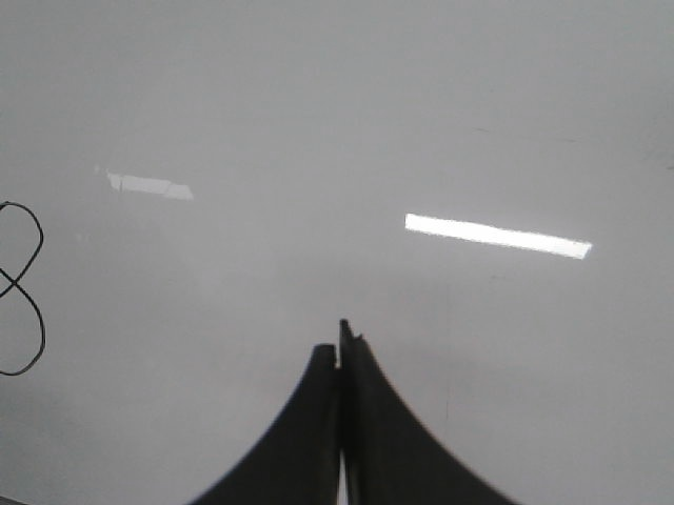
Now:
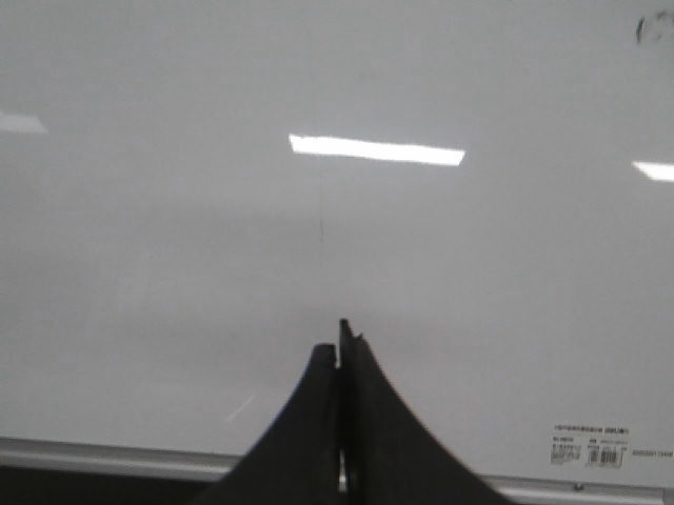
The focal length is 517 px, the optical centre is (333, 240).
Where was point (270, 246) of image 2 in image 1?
hidden
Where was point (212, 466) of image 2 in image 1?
out of view
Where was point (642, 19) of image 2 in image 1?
out of view
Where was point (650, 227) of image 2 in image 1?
out of view
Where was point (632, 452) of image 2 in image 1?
out of view
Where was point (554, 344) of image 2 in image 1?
out of view
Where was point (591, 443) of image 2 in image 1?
out of view
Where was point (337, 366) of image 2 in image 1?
on the gripper
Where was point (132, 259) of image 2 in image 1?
hidden
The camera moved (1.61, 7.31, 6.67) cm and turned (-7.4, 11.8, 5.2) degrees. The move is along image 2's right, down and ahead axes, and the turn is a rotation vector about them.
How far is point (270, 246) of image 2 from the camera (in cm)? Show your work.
Same point in image 1: hidden, so can't triangulate
Depth ≈ 31.1 cm
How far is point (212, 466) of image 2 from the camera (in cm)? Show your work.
Same point in image 1: out of view, so can't triangulate
Depth ≈ 32.9 cm
